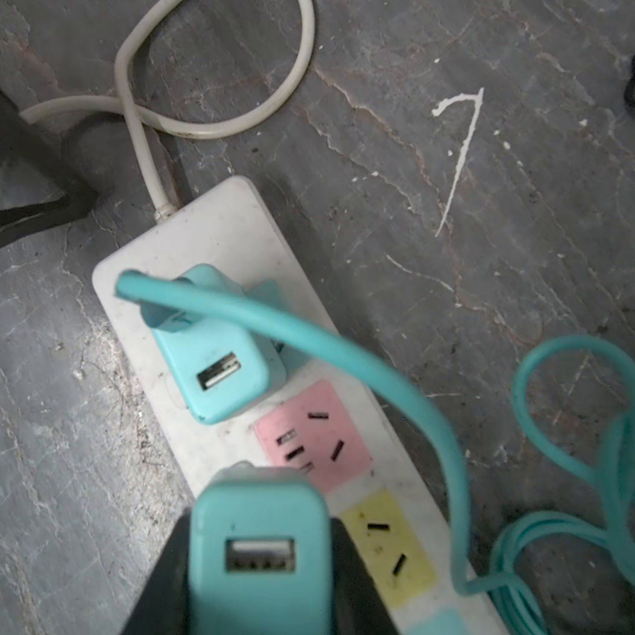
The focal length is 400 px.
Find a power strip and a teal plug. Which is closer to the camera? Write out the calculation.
Power strip: at (223, 233), depth ≈ 16.4 cm
Teal plug: at (259, 539), depth ≈ 7.2 cm
Compare the depths: 7.2 < 16.4
Closer to the camera: teal plug
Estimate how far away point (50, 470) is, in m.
0.19
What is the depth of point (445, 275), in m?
0.18
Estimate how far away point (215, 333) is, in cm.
11.4
